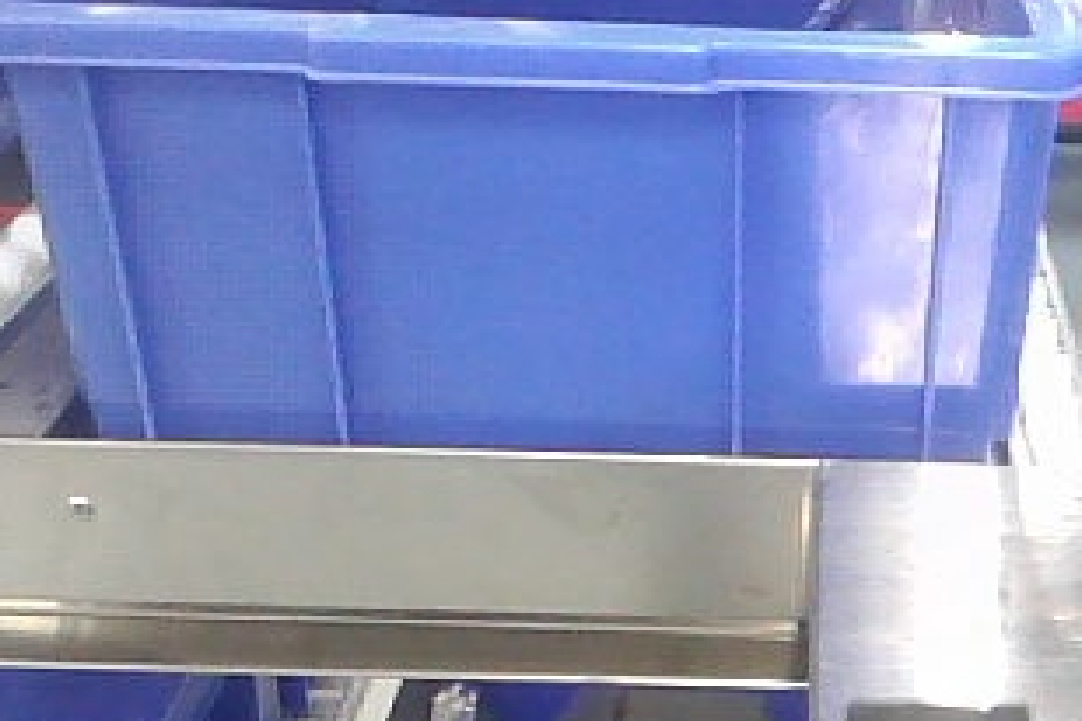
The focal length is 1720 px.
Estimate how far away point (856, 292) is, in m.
0.565
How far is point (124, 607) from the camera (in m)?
0.620
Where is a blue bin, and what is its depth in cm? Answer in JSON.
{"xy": [446, 127], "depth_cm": 53.4}
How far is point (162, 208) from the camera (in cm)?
55.0
